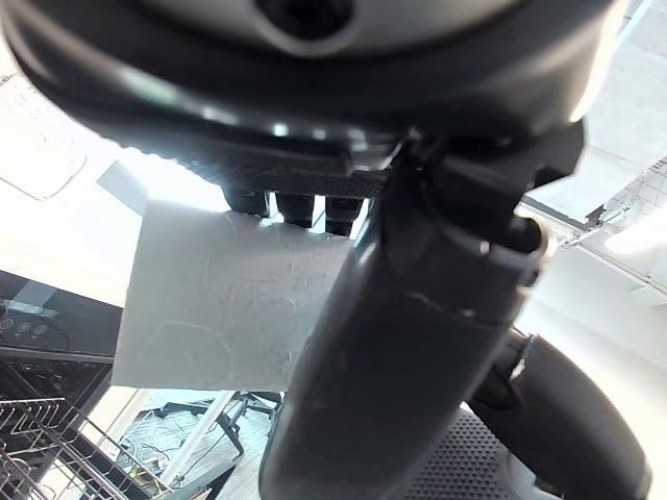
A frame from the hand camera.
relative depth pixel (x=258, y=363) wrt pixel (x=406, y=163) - 52 millimeters.
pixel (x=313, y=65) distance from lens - 43 millimeters.
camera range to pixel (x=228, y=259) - 101 millimeters.
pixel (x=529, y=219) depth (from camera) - 57 millimeters.
